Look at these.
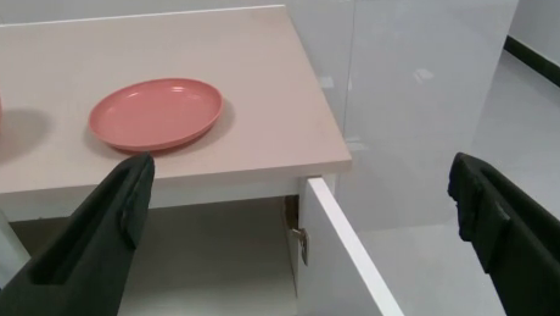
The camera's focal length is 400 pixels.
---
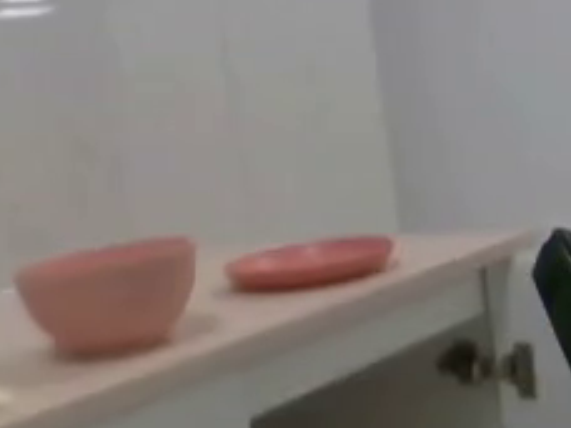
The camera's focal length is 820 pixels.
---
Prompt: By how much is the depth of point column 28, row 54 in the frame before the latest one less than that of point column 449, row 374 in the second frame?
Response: 0.7 ft

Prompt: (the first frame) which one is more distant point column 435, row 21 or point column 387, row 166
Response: point column 387, row 166

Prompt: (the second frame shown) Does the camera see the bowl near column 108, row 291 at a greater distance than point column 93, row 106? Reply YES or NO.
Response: NO

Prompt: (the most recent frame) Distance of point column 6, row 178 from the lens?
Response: 3.8 ft

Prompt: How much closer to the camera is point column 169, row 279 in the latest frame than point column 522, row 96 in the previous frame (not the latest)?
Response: 4.1 ft

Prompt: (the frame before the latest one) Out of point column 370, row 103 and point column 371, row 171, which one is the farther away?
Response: point column 371, row 171

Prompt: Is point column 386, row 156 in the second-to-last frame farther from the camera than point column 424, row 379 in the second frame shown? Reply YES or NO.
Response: YES

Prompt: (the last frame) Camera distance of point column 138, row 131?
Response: 4.4 ft

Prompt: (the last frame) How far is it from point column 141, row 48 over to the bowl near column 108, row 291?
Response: 2.6 ft

